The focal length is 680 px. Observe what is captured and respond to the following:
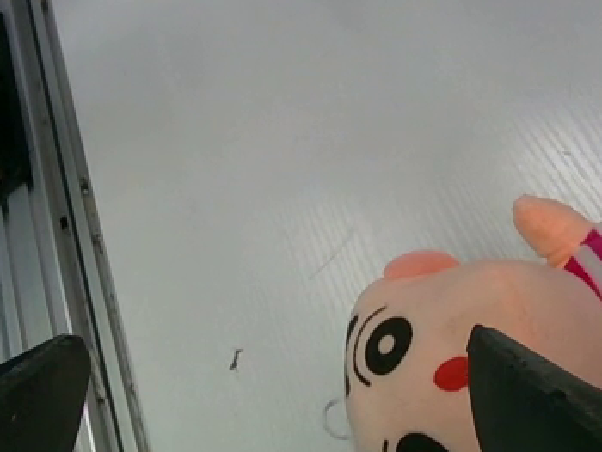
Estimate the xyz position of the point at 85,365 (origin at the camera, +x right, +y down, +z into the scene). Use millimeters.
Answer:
(-47, 31, 148)

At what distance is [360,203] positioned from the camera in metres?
0.36

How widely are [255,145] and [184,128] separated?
6.3 cm

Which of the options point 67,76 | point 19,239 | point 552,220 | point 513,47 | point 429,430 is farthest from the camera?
point 67,76

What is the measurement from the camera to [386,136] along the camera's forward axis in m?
0.37

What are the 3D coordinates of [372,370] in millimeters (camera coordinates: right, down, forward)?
(25, 51, 236)

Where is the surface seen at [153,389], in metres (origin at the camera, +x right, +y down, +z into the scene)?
(-0.086, 0.096, 0.395)

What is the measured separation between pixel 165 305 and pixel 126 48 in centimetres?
20.8

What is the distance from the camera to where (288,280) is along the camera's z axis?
0.37 meters

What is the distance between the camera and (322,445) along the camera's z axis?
32.9 centimetres

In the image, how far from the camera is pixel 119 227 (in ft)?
1.48

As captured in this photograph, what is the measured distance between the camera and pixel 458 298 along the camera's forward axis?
225 millimetres

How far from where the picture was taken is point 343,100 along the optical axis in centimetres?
39.0

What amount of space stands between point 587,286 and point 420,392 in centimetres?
6.8

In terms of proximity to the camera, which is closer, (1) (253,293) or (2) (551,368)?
(2) (551,368)

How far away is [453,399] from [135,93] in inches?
13.95

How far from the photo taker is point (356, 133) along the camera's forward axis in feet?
1.24

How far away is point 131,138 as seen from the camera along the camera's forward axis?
0.47 meters

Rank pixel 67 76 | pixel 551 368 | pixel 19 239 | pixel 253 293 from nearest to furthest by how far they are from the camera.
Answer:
pixel 551 368, pixel 253 293, pixel 19 239, pixel 67 76

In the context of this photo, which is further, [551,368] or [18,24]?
[18,24]

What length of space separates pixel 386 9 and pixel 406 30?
0.86 inches

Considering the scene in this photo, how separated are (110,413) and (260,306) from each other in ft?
0.40

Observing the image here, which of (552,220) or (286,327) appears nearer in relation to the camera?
(552,220)
